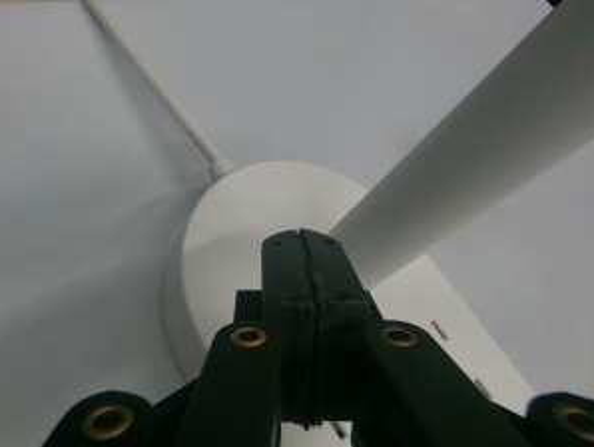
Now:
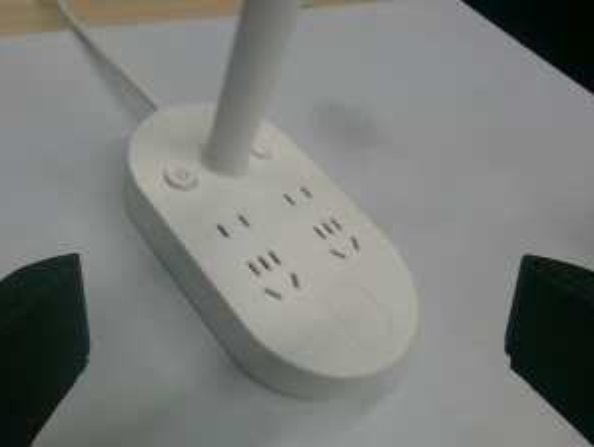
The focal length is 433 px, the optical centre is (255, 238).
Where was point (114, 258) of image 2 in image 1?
hidden
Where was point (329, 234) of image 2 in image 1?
hidden
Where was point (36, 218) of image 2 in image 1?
[21, 365]
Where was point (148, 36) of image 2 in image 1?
[189, 20]
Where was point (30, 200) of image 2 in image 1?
[11, 327]
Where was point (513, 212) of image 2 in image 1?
out of view
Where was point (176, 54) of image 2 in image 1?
[228, 52]
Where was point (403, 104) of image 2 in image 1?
hidden
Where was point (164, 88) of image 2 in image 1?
[214, 110]
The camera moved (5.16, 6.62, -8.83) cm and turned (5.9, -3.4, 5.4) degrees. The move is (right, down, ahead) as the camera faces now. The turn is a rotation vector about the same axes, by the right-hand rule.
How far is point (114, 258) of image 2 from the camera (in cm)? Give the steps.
In image 1: hidden, so can't triangulate
Estimated depth ≈ 21.2 cm
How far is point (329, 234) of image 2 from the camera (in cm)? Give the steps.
In image 1: hidden, so can't triangulate
Estimated depth ≈ 21.9 cm
